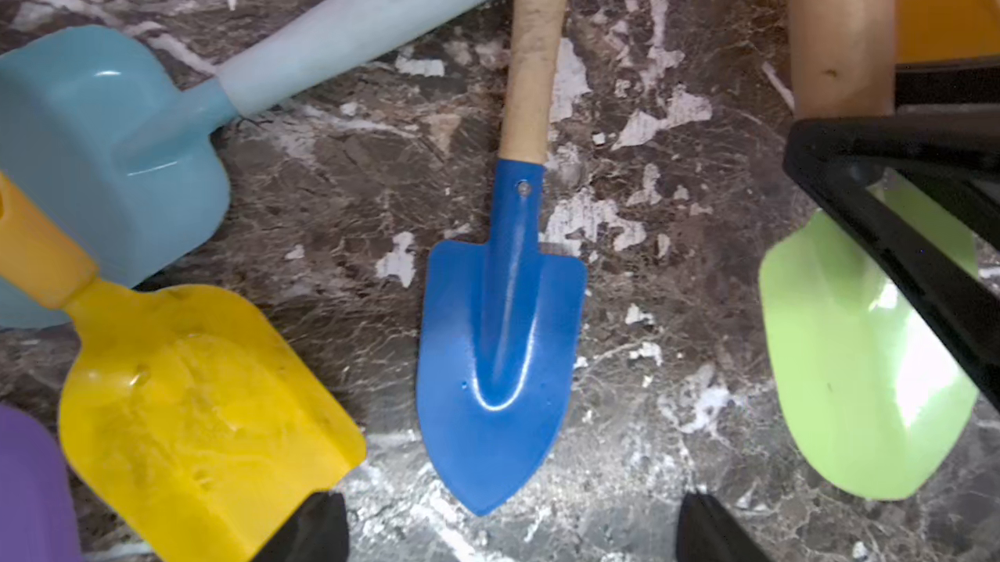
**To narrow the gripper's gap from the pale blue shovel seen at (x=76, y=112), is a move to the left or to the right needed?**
left

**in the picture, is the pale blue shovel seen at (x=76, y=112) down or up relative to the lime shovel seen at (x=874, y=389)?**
up

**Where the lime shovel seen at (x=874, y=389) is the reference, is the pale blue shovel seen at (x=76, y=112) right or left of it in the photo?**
left

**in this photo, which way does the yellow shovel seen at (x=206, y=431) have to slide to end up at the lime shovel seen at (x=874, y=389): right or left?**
right

